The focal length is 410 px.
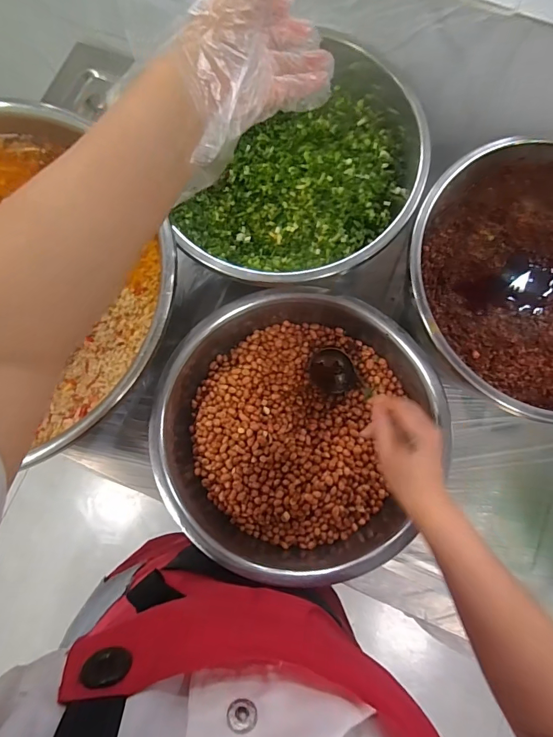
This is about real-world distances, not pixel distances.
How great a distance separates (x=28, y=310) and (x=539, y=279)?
0.625 m

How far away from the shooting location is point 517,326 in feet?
1.875

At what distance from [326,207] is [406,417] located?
0.345 meters

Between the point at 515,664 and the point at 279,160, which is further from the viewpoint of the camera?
the point at 279,160

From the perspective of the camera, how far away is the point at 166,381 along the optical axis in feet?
1.708

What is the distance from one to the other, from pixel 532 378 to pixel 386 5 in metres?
0.490

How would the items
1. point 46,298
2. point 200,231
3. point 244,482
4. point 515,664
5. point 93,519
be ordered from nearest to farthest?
1. point 46,298
2. point 515,664
3. point 244,482
4. point 200,231
5. point 93,519

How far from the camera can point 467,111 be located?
552mm

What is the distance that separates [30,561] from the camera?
3.802ft

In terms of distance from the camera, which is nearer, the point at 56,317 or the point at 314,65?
the point at 56,317

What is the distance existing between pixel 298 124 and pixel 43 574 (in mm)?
1309

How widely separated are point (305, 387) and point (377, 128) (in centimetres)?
38.0

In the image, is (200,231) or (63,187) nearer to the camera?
(63,187)

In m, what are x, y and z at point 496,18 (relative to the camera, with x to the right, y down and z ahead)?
(0.244, -0.388, 0.453)

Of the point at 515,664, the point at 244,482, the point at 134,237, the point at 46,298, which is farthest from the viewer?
the point at 244,482

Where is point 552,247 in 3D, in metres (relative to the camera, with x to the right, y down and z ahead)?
(0.391, -0.171, 0.577)

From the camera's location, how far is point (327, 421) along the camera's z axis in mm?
562

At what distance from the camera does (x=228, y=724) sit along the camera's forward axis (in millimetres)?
184

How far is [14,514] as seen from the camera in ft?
3.745

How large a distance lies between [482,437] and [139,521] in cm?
112.0

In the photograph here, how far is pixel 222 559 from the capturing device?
0.456 meters

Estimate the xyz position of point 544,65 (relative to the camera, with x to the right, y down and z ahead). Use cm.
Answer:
(31.4, -35.6, 47.9)

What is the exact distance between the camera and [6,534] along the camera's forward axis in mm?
1124
